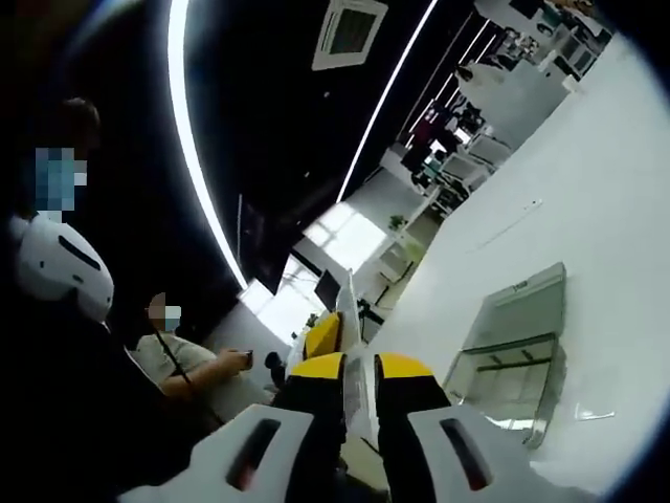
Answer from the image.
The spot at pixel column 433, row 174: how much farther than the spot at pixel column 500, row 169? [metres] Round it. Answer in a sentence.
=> How much farther the spot at pixel column 433, row 174 is than the spot at pixel column 500, row 169 from the camera: 3.2 m.
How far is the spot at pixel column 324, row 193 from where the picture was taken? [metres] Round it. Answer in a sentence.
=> The spot at pixel column 324, row 193 has a depth from the camera of 4.9 m.
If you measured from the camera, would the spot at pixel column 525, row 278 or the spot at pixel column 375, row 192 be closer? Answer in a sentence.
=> Out of the spot at pixel column 525, row 278 and the spot at pixel column 375, row 192, closest to the camera is the spot at pixel column 525, row 278.
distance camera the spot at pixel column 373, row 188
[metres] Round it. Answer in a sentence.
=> The camera sees the spot at pixel column 373, row 188 at a depth of 6.0 m.
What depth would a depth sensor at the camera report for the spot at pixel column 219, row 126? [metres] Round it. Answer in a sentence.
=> The spot at pixel column 219, row 126 is at a depth of 1.7 m.
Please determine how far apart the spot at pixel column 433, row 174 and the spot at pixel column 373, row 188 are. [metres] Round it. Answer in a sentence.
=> As the crow flies, the spot at pixel column 433, row 174 to the spot at pixel column 373, row 188 is 2.3 m.
